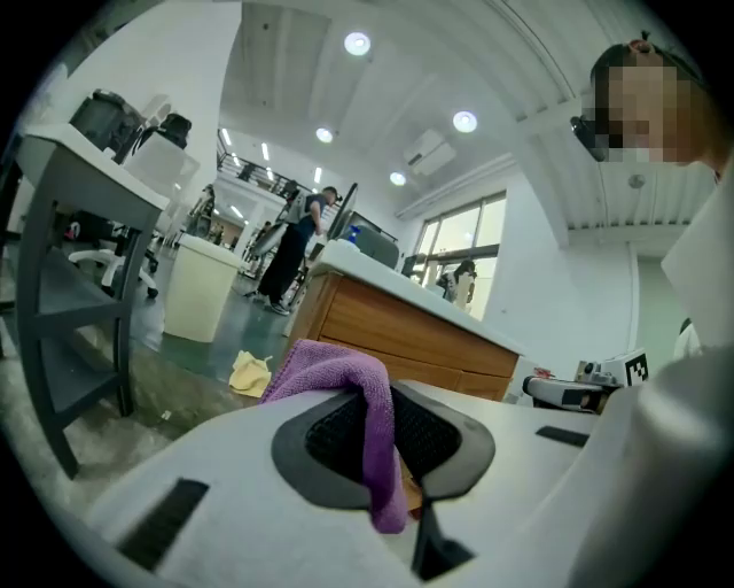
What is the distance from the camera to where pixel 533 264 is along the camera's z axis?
7.510ft

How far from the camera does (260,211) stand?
5050 millimetres

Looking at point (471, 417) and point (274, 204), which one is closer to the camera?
point (471, 417)

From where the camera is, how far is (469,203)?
15.115 ft

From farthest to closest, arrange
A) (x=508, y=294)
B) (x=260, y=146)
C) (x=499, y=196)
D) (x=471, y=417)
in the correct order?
(x=260, y=146) → (x=499, y=196) → (x=508, y=294) → (x=471, y=417)

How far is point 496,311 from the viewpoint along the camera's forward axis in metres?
2.691

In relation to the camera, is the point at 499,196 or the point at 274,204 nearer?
the point at 499,196

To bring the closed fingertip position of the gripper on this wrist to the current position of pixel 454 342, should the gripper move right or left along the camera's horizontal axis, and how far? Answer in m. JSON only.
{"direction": "right", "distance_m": 0.131}

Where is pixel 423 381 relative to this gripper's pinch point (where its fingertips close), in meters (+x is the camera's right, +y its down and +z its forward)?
(0.073, 0.091, 0.149)

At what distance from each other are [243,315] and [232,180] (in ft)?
21.392

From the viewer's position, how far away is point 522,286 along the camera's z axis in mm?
2384

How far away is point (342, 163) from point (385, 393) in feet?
24.871

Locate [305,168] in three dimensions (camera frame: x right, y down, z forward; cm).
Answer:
(-257.9, -474.0, 550.4)

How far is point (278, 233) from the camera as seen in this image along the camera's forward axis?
63.52 inches

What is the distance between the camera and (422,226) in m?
6.307

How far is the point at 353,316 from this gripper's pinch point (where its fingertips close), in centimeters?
9.9

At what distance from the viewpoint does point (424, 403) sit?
0.072m

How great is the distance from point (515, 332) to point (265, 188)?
8281 mm

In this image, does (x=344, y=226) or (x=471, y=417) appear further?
(x=344, y=226)

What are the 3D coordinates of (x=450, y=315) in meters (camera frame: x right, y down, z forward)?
(0.114, 0.033, 0.246)

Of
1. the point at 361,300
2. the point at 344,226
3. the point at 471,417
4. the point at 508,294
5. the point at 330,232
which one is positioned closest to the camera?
the point at 471,417

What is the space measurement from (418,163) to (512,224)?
3.472m

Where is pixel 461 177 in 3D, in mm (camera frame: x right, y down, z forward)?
(2513, -3314, 4116)

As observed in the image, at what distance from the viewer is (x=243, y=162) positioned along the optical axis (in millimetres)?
4573

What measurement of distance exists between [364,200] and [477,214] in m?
4.206

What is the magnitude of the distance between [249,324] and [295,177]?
6797mm

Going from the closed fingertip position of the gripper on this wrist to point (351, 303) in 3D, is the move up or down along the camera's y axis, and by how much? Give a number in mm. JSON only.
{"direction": "up", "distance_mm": 41}
